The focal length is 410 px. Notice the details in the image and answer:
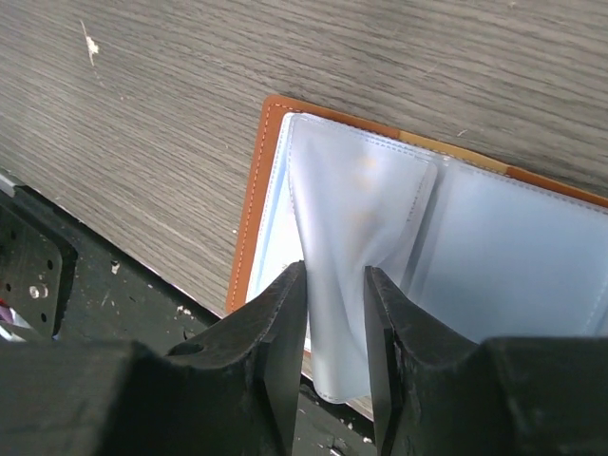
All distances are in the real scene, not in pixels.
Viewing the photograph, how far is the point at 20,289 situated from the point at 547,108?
0.32 m

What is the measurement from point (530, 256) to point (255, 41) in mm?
136

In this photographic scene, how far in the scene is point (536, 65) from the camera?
0.401 ft

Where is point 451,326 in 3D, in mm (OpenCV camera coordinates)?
(51, 34, 137)

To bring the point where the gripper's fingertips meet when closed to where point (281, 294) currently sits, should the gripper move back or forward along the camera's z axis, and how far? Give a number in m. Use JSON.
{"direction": "back", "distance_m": 0.037}

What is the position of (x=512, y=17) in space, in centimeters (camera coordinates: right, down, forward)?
(6.6, -6.7, 12.4)

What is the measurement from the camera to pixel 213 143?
0.638 ft

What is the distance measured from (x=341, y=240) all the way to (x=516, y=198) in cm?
6.3

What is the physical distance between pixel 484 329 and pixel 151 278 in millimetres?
177

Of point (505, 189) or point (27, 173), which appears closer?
point (505, 189)

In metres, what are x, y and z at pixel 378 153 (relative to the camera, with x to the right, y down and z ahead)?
(0.026, -0.026, 0.143)

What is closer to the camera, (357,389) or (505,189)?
(505,189)

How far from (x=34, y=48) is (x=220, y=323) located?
245 mm

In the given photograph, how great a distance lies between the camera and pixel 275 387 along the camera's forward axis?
0.09 meters

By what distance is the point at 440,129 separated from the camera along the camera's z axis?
0.461ft

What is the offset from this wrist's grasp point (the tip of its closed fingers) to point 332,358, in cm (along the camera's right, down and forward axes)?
(0.1, 3.4, 1.1)

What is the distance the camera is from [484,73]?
0.13 meters

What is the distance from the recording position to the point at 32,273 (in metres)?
0.28

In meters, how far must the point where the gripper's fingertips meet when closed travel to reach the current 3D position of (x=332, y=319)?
0.02

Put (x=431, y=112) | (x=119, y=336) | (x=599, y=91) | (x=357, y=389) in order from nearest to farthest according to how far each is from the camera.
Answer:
(x=599, y=91), (x=431, y=112), (x=357, y=389), (x=119, y=336)

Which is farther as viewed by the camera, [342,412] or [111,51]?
[111,51]

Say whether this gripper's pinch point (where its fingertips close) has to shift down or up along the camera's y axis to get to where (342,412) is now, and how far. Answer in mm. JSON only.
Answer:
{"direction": "down", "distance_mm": 66}

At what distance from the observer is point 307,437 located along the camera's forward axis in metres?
0.19

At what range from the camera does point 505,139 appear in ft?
0.43

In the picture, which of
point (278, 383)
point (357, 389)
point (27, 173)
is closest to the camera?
point (278, 383)

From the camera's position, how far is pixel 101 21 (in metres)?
0.22

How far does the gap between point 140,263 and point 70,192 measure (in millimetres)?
66
